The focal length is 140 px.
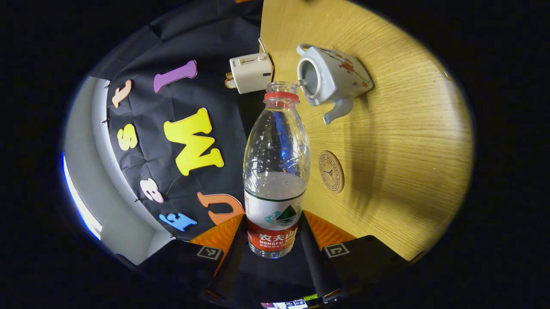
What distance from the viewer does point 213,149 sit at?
692 mm

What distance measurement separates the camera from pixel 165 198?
0.746 m

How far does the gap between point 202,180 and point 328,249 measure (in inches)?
32.44

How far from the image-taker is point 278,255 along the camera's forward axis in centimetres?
11.9

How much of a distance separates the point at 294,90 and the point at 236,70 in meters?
0.415

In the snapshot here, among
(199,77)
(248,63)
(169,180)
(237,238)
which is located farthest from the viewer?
(169,180)

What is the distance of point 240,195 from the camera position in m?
0.770

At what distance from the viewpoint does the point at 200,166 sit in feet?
2.302

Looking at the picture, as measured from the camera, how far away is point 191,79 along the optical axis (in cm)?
56.0

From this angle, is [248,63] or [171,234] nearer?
[248,63]

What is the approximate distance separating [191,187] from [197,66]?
0.842 metres

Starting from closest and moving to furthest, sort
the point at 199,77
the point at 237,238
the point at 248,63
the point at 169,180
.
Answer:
the point at 237,238
the point at 248,63
the point at 199,77
the point at 169,180

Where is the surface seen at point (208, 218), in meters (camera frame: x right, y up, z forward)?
(-0.457, -0.476, 0.795)

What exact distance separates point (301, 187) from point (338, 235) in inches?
2.23

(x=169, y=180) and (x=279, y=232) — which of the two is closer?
(x=279, y=232)

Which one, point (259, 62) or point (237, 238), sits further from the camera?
point (259, 62)

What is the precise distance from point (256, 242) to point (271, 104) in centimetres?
15.0

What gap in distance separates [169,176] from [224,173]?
16.17 inches

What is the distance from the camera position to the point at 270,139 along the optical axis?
0.329 feet

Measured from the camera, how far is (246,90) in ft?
1.543

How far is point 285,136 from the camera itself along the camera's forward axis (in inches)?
3.97

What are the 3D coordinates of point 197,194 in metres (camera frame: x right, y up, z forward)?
(-0.492, -0.263, 0.755)

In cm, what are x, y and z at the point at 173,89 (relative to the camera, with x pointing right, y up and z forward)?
(-61.3, 47.7, 56.2)
